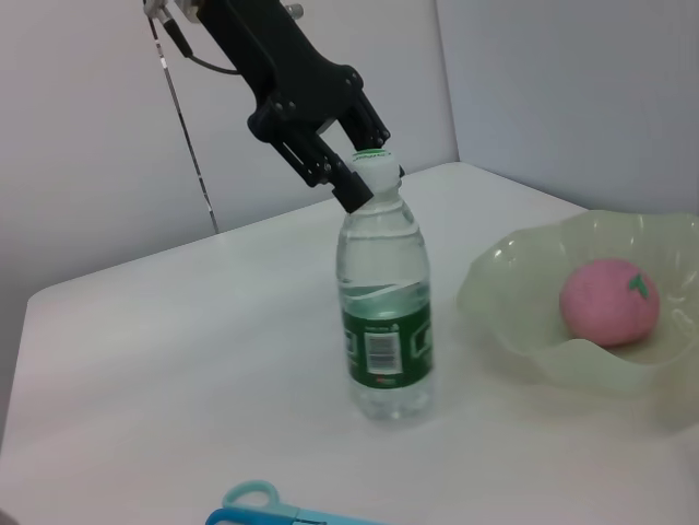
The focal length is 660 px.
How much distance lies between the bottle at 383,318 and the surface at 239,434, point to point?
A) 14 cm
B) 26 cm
A
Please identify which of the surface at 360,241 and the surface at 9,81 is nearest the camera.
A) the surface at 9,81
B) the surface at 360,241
B
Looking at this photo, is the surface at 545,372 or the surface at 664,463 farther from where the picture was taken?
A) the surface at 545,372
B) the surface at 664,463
A
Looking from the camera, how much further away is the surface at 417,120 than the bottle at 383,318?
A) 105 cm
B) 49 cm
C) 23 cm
B
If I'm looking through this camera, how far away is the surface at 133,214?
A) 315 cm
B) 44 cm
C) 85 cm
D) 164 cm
C
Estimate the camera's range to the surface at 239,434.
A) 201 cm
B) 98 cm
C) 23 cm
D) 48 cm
D
